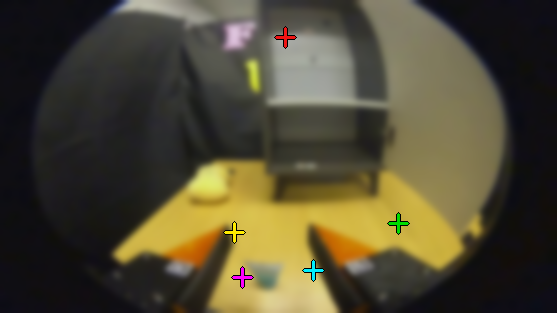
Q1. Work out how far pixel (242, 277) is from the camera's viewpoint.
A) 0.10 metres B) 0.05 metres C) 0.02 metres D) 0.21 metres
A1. D)

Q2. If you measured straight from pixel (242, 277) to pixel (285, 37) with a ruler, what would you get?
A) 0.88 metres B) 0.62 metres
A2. A)

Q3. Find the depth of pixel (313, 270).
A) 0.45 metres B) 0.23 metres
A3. B)

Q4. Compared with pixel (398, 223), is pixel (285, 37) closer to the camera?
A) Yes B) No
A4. B)

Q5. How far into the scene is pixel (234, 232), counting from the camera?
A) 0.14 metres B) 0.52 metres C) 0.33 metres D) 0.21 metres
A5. C)

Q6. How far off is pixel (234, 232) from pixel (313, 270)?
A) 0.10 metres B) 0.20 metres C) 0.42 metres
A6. B)

